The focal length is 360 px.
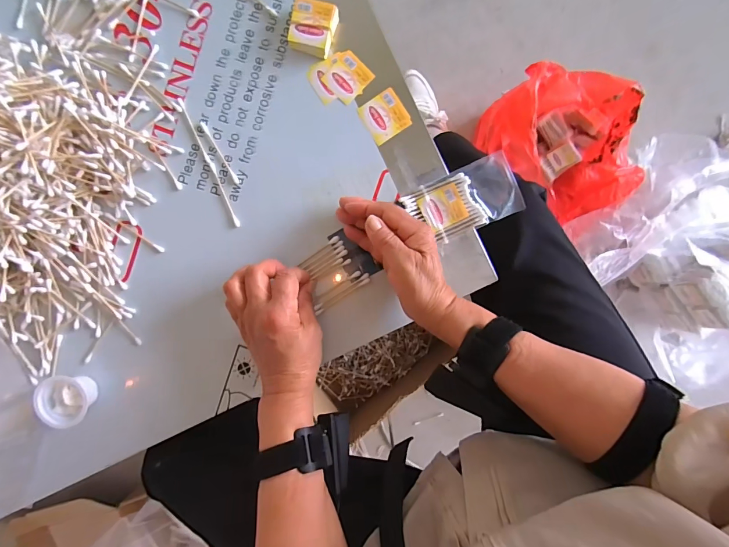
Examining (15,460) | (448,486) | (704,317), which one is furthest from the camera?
(704,317)

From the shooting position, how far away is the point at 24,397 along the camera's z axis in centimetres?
39.8

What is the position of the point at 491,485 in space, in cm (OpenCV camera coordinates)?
(10.3, 17.1, 29.4)

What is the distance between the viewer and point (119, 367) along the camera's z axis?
0.402 m

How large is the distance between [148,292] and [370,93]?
322 millimetres

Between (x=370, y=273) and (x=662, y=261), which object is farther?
(x=662, y=261)

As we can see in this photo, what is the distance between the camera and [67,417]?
0.384 meters

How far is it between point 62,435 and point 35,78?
38.0 cm

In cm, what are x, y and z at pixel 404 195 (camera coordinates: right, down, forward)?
(4.4, -8.5, 38.5)

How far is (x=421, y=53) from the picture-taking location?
801 millimetres

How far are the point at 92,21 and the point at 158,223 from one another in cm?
21.6

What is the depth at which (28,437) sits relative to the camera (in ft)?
1.322

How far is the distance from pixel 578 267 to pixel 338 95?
315mm

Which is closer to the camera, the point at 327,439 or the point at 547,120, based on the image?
the point at 327,439

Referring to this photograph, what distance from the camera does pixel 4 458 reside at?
0.408 metres

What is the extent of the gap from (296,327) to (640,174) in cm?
73.8

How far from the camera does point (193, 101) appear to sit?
378mm

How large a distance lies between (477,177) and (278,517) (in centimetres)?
35.9

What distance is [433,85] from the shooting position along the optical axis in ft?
2.664

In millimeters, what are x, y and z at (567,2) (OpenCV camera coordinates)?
(449, -601, 771)

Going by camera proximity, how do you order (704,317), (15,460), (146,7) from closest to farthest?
(146,7) → (15,460) → (704,317)

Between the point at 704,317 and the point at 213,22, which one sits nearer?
the point at 213,22

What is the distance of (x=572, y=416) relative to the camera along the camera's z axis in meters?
0.263
